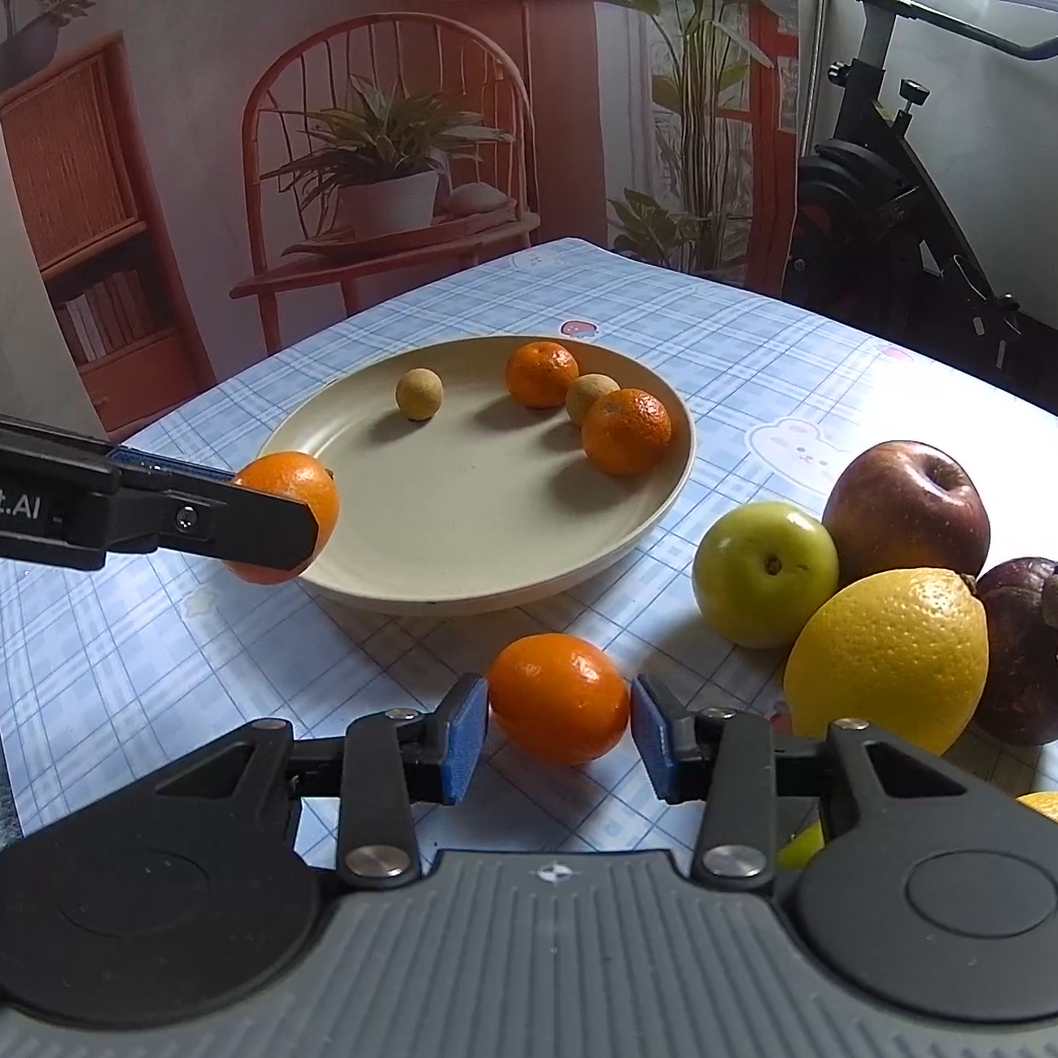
### Ignore everything else; how wide is the small orange at column 557, row 696 (centimeters)? Number only.
3.0

### Depth check: which is nearer the camera, the red apple at column 905, row 504 or the small orange at column 557, row 696?
small orange

### What's farther from the viewpoint: the yellow fruit at column 895, row 652 or the green apple at column 764, row 570?
green apple

